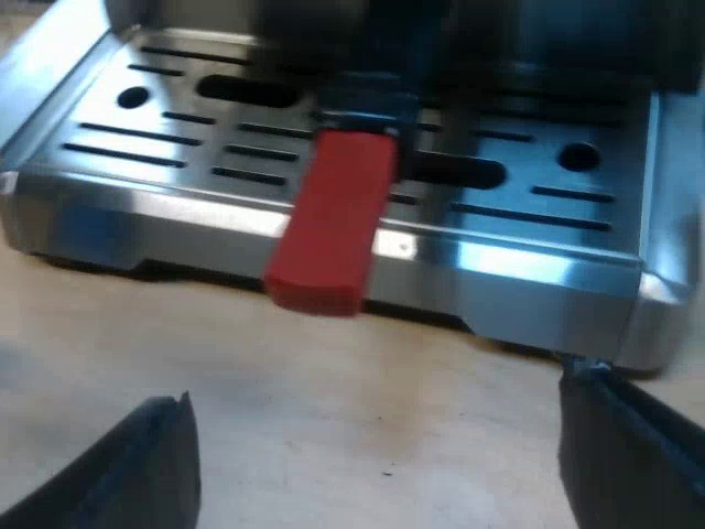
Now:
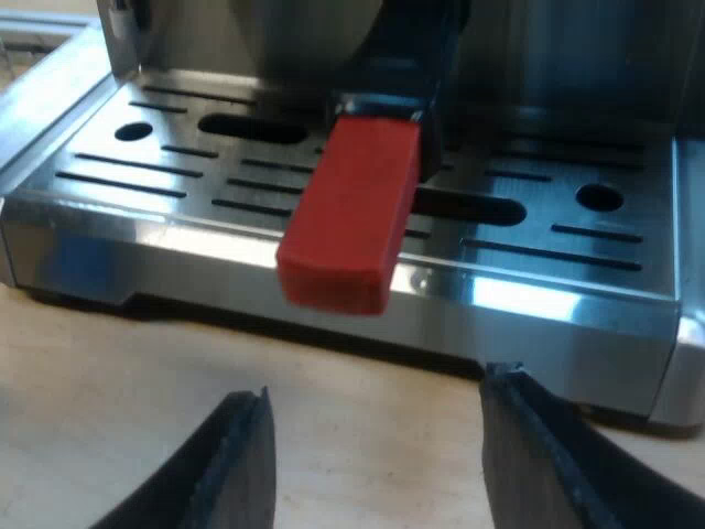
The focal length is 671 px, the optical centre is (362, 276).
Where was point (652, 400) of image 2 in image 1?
[616, 348]
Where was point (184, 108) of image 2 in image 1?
[181, 70]
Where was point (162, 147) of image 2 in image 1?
[162, 113]
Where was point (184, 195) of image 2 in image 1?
[184, 165]
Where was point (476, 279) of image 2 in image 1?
[460, 243]
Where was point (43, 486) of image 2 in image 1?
[74, 436]
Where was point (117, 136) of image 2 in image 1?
[118, 103]
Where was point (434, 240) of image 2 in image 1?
[422, 206]
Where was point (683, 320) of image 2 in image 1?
[645, 277]
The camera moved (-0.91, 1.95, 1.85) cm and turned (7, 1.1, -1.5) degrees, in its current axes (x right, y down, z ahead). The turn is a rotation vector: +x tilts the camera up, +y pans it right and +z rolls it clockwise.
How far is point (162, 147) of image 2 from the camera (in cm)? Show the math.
Same point in image 1: (162, 113)
Lens distortion: small
Without the rotation = (162, 113) rotated by (-7, -1.1, 1.5) degrees = (156, 192)
Shift in y = 192 − 147 = 45 px
Pixels from centre = 192 − 276 = -84 px
Depth = (focal length × move down − pixels from centre × move ahead) ÷ shift = (671 × 1.95 − (-84) × 1.85) ÷ 45 = (1308.45 − (-155.4)) ÷ 45 = 1463.85 ÷ 45 = 32.5 cm
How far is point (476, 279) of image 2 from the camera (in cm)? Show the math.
Same point in image 1: (460, 243)
Lens distortion: small
Without the rotation = (460, 243) rotated by (-7, -1.1, 1.5) degrees = (447, 327)
Shift in y = 327 − 279 = 48 px
Pixels from centre = 327 − 276 = 51 px
Depth = (focal length × move down − pixels from centre × move ahead) ÷ shift = (671 × 1.95 − 51 × 1.85) ÷ 48 = (1308.45 − 94.35) ÷ 48 = 1214.1 ÷ 48 = 25.3 cm
